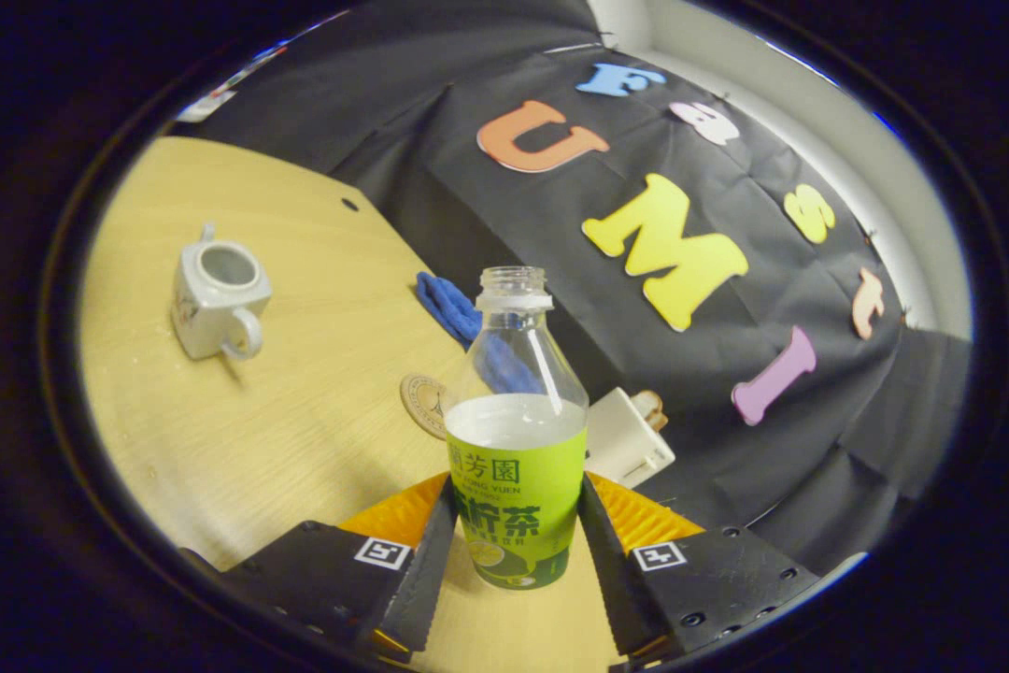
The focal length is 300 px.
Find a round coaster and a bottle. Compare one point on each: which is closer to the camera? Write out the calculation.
Round coaster: pixel (423, 389), depth ≈ 32.6 cm
Bottle: pixel (515, 400), depth ≈ 10.5 cm
Comparison: 10.5 < 32.6
Closer: bottle
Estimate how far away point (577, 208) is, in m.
0.65
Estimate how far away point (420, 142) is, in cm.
66.4
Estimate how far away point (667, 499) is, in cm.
63.2
